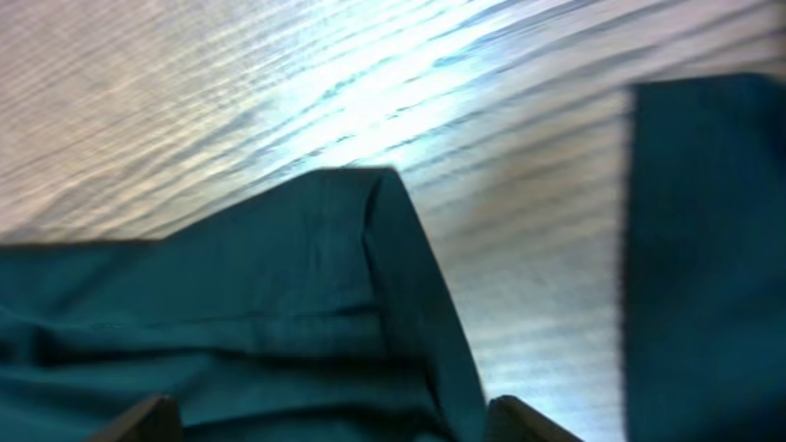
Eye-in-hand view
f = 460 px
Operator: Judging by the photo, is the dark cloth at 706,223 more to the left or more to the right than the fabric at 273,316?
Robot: right
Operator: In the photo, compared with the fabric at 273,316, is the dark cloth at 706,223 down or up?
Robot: up
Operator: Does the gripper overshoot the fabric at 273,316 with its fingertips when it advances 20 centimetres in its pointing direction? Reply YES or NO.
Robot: YES
